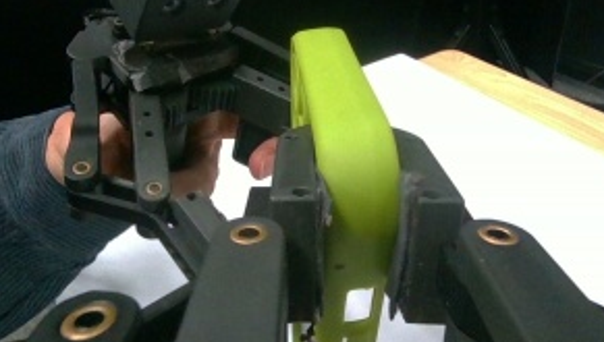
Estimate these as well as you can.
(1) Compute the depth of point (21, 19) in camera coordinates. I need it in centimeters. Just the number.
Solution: 92.7
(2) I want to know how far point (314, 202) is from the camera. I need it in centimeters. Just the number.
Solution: 7.7
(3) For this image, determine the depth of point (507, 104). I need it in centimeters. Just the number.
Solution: 55.1
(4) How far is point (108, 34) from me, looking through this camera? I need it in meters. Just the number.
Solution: 0.168
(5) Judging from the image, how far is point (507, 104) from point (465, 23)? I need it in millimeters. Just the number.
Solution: 1122
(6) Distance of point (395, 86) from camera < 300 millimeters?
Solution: nope
